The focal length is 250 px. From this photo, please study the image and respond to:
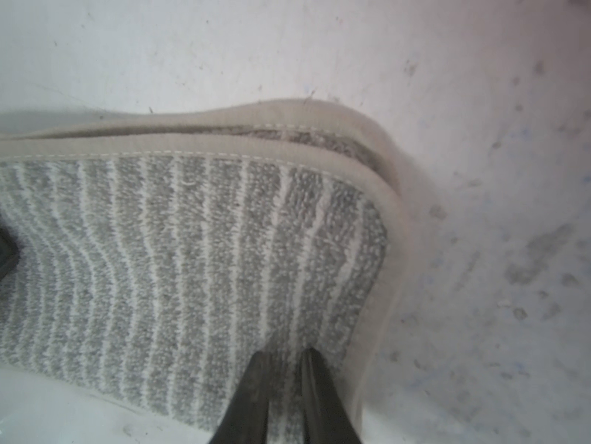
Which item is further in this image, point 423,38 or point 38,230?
point 38,230

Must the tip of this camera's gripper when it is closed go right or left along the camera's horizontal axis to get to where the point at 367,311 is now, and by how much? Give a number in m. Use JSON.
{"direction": "right", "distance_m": 0.027}

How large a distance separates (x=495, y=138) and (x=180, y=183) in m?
0.102

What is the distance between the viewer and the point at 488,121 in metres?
0.073

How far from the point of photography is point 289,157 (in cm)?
8.1

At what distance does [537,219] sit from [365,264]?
0.049 meters

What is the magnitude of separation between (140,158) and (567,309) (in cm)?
14.6

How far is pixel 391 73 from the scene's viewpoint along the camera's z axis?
0.077m

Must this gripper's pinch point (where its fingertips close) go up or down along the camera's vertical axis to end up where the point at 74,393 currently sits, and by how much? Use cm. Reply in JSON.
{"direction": "down", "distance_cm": 4.1}

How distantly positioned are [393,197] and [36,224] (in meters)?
0.149

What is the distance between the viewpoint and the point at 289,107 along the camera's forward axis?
0.278 feet

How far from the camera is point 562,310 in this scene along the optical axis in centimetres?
7.6

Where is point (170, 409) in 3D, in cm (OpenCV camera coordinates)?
(-5.9, 8.1, 11.4)

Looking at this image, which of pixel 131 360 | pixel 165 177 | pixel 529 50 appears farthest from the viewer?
pixel 131 360

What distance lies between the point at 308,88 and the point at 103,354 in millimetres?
143

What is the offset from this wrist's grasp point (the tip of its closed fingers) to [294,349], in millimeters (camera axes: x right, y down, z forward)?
(2, -5, 0)

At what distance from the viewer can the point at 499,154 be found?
73 mm

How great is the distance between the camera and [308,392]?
7.7cm

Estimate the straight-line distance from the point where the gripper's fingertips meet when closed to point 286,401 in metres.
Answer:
0.016

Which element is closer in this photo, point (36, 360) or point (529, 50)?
point (529, 50)

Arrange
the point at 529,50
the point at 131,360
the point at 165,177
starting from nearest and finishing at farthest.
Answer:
the point at 529,50
the point at 165,177
the point at 131,360

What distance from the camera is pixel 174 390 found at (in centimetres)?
11.1

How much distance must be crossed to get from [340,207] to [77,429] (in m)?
0.198

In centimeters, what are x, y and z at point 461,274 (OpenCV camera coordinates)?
(5.3, 1.6, 8.1)

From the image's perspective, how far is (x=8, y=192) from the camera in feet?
0.340

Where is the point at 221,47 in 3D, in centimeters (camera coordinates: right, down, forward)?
(-2.7, -5.8, 8.8)

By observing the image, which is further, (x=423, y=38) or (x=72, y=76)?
(x=72, y=76)
